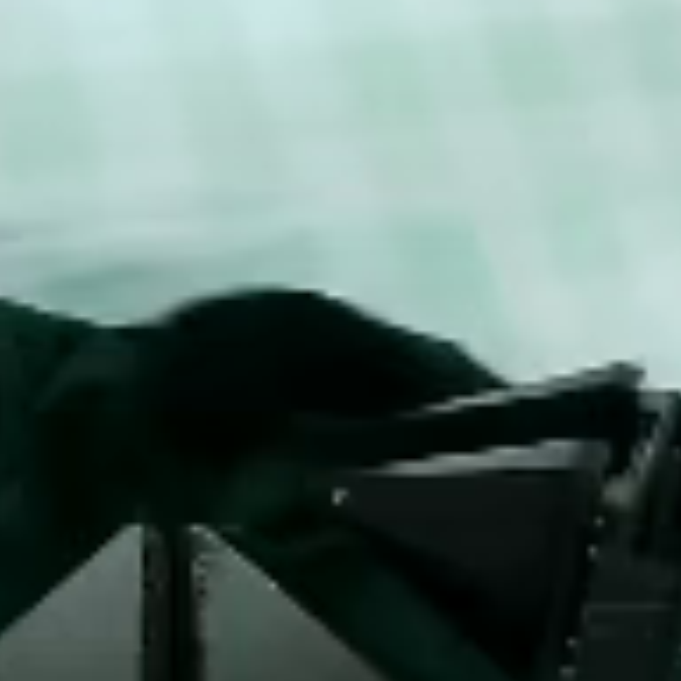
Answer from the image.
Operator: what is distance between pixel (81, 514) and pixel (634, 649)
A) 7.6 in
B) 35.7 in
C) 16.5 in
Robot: A)
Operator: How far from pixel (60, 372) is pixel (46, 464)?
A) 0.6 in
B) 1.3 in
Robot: B)
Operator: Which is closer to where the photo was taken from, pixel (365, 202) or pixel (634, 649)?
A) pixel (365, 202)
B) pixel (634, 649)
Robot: B)
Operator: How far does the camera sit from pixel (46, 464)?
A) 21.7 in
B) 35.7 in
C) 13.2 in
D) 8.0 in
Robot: A)
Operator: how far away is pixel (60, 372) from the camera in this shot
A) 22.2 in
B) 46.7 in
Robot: A)
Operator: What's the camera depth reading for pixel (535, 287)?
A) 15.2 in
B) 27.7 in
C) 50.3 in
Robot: B)
